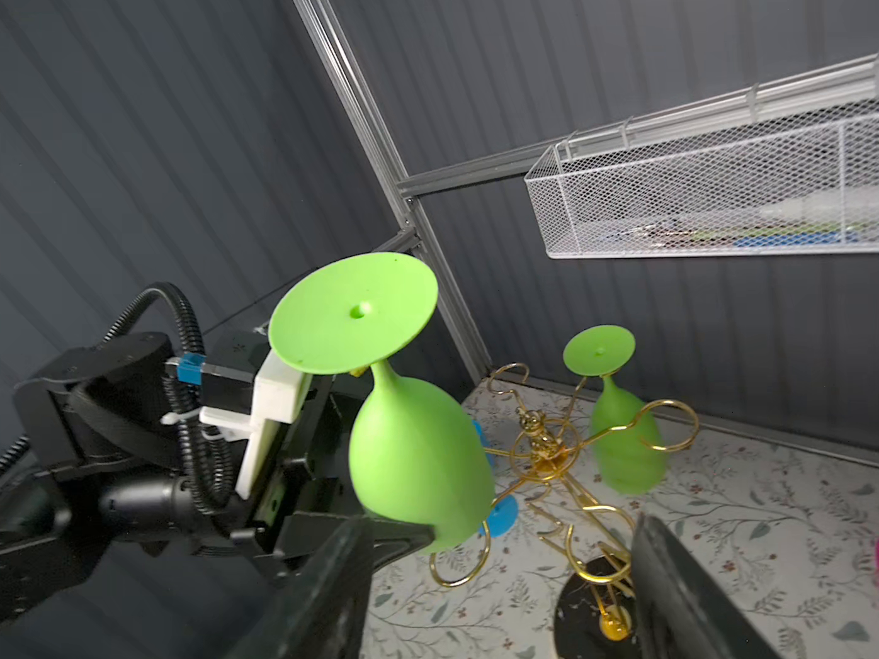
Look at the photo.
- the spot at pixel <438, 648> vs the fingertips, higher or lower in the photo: lower
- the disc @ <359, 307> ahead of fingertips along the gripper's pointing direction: 11.2 centimeters
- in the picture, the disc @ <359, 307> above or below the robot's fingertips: above
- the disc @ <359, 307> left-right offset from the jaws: left 6.4 centimeters
